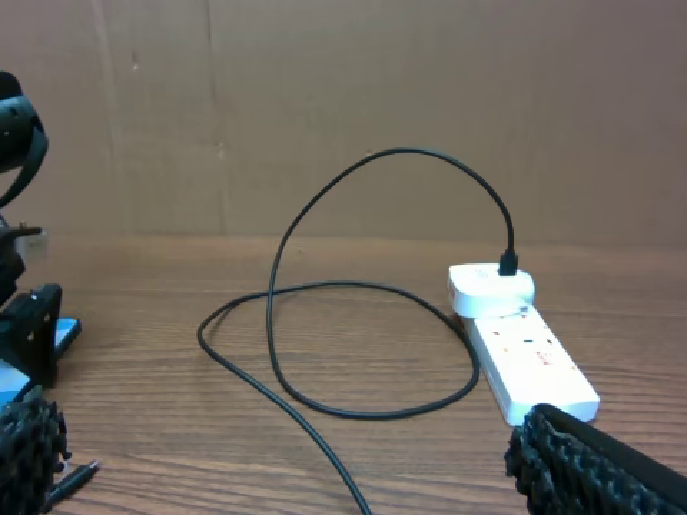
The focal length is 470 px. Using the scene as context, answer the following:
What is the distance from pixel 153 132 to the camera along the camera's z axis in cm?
58.0

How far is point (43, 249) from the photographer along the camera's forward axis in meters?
0.383

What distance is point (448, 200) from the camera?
61.2 cm

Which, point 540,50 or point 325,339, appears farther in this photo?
point 540,50

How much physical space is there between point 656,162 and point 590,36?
0.174 m

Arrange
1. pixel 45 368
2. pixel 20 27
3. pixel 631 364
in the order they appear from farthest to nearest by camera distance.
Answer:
pixel 20 27
pixel 631 364
pixel 45 368

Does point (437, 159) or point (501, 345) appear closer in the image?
point (501, 345)

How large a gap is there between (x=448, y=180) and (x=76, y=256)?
485mm

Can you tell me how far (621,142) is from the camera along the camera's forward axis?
57.8 centimetres

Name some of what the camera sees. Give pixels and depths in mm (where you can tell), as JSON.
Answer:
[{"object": "brown cardboard wall", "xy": [345, 86], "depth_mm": 556}, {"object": "cable", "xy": [296, 221]}]

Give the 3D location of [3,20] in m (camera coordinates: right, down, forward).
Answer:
(-0.417, -0.291, 0.527)

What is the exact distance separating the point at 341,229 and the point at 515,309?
280 millimetres

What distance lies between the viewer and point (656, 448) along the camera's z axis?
1.070ft

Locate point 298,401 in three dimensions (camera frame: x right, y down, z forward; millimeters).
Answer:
(-35, 110, 353)

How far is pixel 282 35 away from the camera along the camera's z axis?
53.2 centimetres

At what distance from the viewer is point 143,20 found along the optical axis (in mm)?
526

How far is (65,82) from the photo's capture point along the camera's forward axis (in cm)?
55.5

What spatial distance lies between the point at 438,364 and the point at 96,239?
0.488 metres
